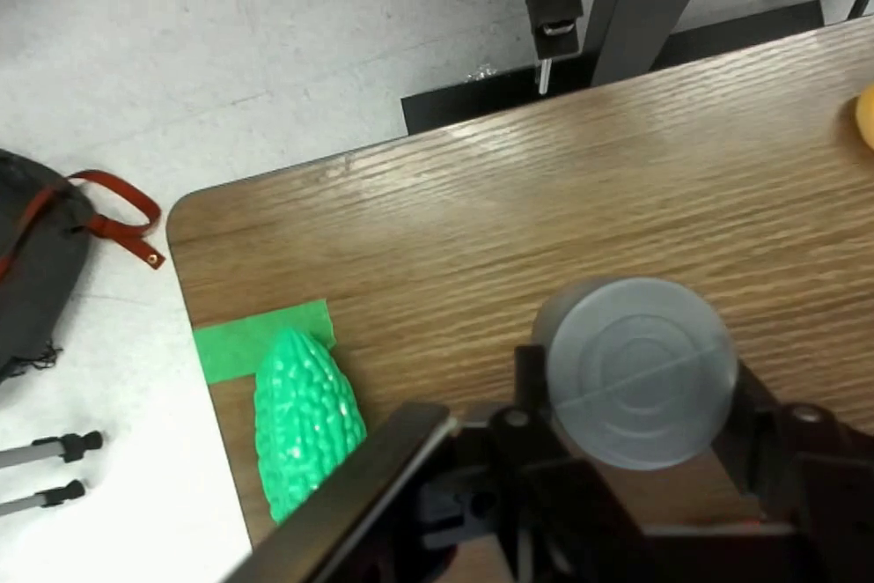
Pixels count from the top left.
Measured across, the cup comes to 43 mm.
